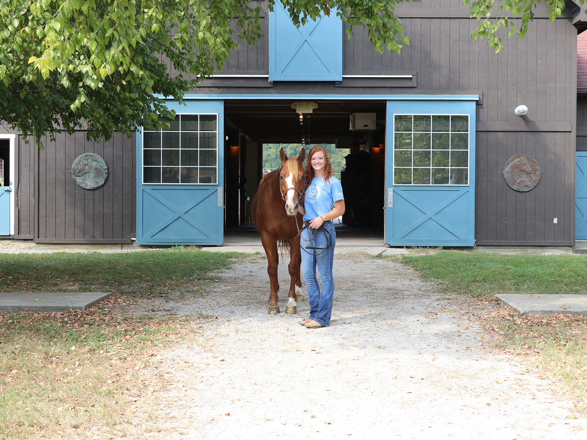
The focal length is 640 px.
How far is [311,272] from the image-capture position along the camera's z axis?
560 cm

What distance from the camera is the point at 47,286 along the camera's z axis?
25.0 ft

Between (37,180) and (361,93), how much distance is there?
6656mm

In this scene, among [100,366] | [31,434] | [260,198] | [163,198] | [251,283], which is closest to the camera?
[31,434]

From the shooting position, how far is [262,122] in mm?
17572

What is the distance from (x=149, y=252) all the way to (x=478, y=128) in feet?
22.2

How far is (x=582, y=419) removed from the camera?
355cm

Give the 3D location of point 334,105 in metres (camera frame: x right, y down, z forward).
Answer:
(0.90, -2.49, 13.73)

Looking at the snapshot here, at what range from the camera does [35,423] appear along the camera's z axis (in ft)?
11.2

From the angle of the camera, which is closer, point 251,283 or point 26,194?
point 251,283

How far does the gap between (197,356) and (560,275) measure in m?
5.79

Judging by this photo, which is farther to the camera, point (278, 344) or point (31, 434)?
point (278, 344)

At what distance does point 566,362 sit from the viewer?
178 inches

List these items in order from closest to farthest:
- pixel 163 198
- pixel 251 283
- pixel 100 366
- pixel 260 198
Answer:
pixel 100 366 → pixel 260 198 → pixel 251 283 → pixel 163 198

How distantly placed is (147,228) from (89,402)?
8972 millimetres

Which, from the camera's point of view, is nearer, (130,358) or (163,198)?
(130,358)

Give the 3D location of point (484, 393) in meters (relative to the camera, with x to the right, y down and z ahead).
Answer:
(1.19, 1.08, 4.00)

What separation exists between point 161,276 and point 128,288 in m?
0.97

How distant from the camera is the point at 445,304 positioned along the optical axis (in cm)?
696

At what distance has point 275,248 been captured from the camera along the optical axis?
254 inches

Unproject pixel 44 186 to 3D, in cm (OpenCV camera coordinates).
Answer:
(-496, -68, 1270)

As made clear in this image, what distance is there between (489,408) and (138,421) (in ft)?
6.51

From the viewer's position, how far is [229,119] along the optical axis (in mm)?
16314
